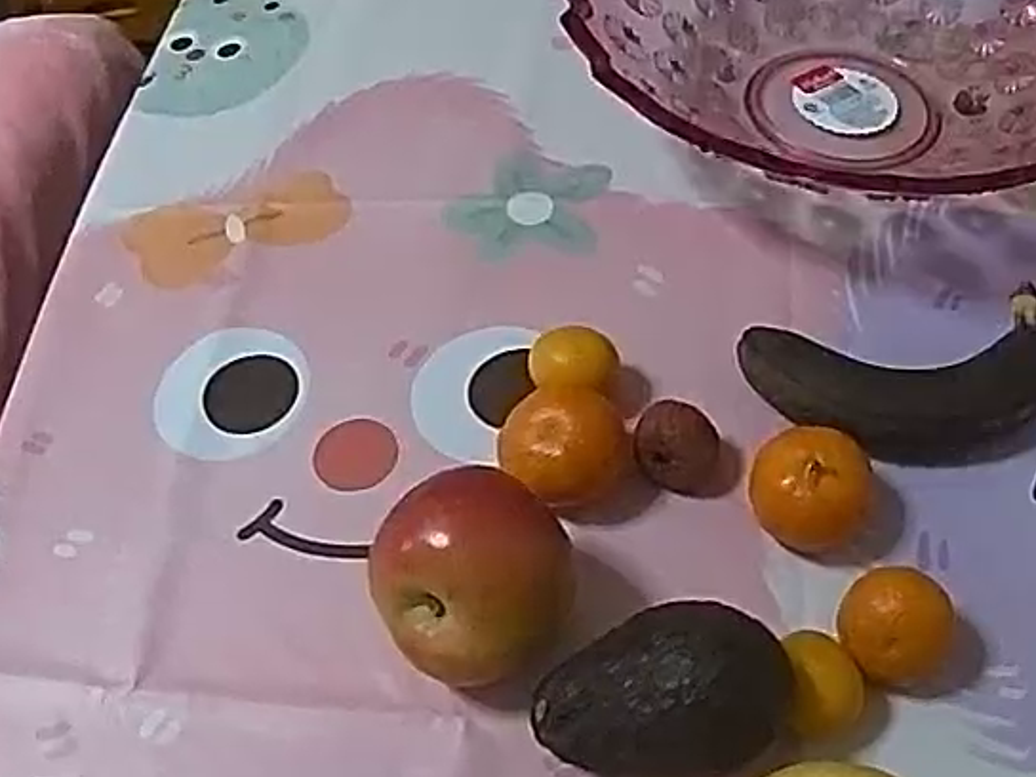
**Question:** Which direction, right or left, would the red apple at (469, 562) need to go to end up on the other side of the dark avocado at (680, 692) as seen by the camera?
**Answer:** right

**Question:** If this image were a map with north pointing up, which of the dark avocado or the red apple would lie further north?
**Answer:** the red apple

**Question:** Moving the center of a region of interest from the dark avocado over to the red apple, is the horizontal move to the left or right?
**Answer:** left

